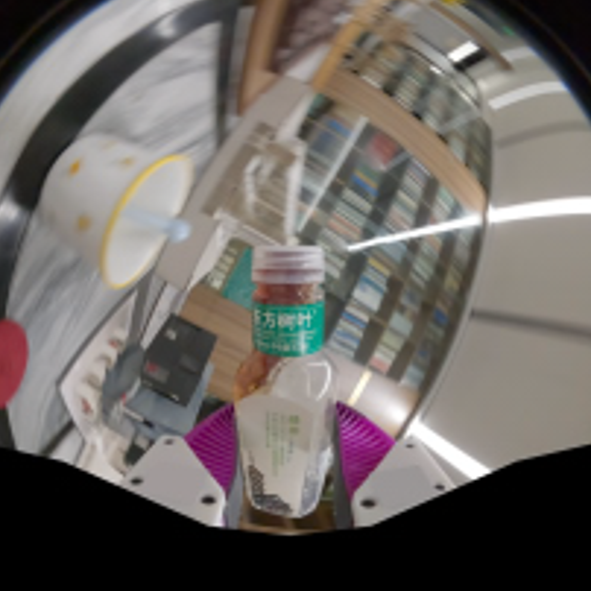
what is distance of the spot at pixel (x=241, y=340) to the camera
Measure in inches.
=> Close to 76.9 inches.
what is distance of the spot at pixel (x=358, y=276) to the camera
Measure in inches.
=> Close to 87.1 inches.
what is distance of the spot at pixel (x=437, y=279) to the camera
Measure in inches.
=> Close to 97.9 inches.
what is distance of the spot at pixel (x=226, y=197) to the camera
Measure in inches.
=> Close to 18.3 inches.
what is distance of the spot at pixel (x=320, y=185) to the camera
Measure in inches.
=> Close to 81.8 inches.
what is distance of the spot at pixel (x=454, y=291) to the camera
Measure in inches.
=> Close to 101.9 inches.
